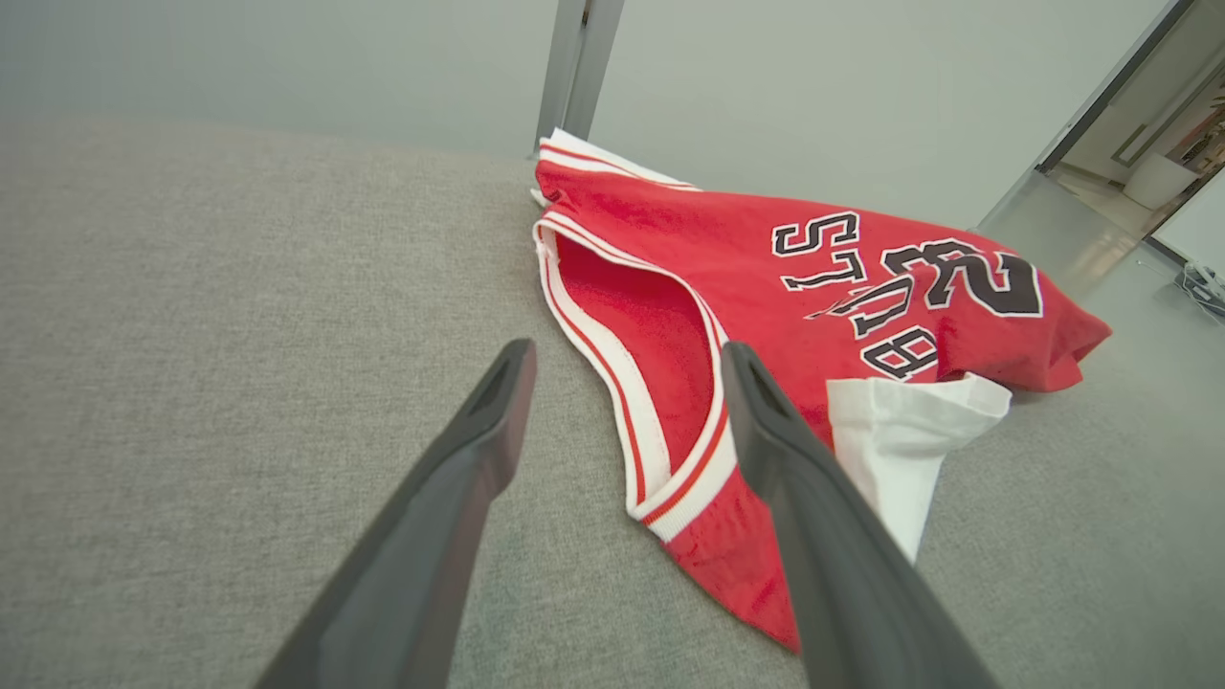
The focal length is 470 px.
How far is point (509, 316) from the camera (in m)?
0.227
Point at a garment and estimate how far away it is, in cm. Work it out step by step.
Position in the image: (891, 312)
Opposite edges: (554, 134), (935, 484)
Apparent span = √((935 - 554)² + (484 - 134)²) = 517 px
Real span ≈ 26.2 cm
Depth = focal length × real span / apparent span = 470 × 26.2 / 517 = 23.8 cm
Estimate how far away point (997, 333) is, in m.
0.266
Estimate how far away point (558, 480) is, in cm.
17.6
